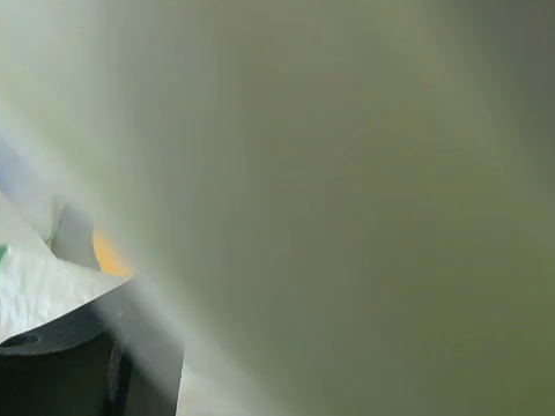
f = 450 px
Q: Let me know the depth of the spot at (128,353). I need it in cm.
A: 8.2 cm.
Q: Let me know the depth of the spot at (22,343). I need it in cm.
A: 7.1 cm.
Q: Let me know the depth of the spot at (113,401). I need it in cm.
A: 7.4 cm.
